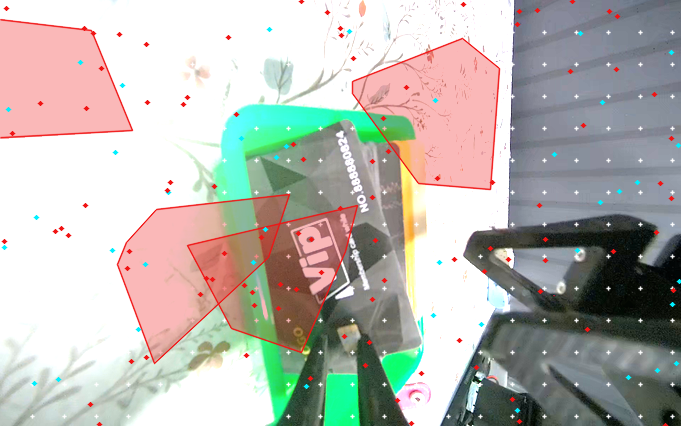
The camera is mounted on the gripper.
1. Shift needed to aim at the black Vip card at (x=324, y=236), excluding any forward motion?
left by 0.5 cm / up by 4.3 cm
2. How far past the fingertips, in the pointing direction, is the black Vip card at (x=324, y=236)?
approximately 1.2 cm
